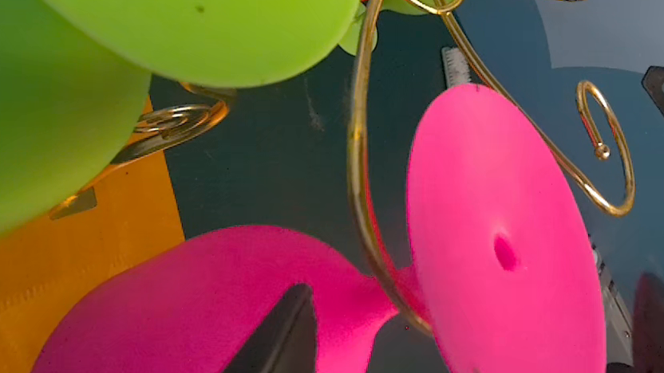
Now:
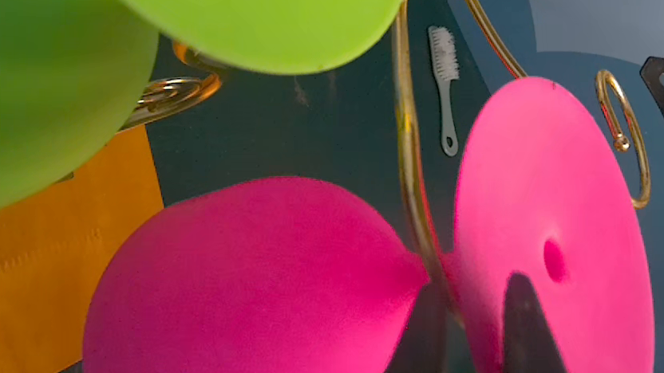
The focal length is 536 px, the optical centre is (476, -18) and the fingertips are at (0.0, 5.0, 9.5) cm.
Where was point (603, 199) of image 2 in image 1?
[546, 195]
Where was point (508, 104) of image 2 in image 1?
[444, 109]
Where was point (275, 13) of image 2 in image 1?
[221, 34]
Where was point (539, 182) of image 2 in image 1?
[482, 181]
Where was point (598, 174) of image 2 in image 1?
[538, 171]
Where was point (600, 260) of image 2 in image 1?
[547, 251]
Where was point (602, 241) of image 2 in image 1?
[547, 233]
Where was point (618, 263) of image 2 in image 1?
[564, 253]
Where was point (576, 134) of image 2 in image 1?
[513, 134]
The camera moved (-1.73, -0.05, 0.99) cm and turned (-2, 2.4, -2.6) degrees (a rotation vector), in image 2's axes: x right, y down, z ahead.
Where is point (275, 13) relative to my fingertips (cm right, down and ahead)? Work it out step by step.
Same point in image 1: (221, 34)
Lens distortion: small
Without the rotation = (221, 34) rotated by (2, -2.4, 2.6) degrees = (192, 4)
Disparity in x = 192 − 275 = -83 px
Pixels from centre = 192 − 476 = -284 px
Depth = (focal length × move right − pixels from centre × move ahead) / disparity = (536 × (-1.73) − (-284) × 0.99) / (-83) = (-927.28 − (-281.16)) / (-83) = -646.12 / (-83) = 7.8 cm
Right of the camera = (x − centre x) × depth / focal length = (275 − 476) × 7.8 / 536 = -2.9 cm
Down from the camera = (y − centre y) × depth / focal length = (13 − (-18)) × 7.8 / 536 = 0.5 cm
Offset = (right, down, depth) − fingertips = (-2.9, 0.5, 7.8) − (0.0, 5.0, 9.5) = (-2.9, -4.5, -1.7) cm
Is that point where the fingertips would close? no
